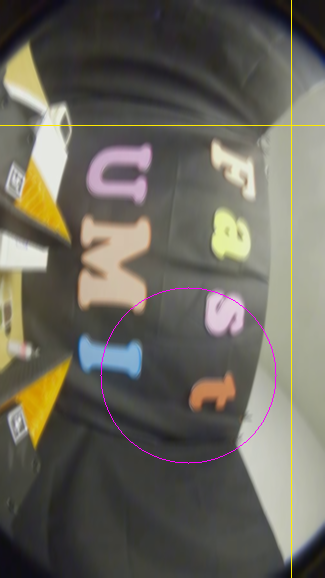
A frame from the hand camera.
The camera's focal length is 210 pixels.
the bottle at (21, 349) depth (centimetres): 59.1
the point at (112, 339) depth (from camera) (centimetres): 81.9
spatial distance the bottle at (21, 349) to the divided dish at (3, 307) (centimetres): 18.2
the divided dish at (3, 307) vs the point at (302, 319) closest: divided dish at (3, 307)
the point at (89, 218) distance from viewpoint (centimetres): 75.1
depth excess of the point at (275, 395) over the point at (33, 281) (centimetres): 103.2
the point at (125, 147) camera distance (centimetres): 73.6
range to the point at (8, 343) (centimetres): 58.7
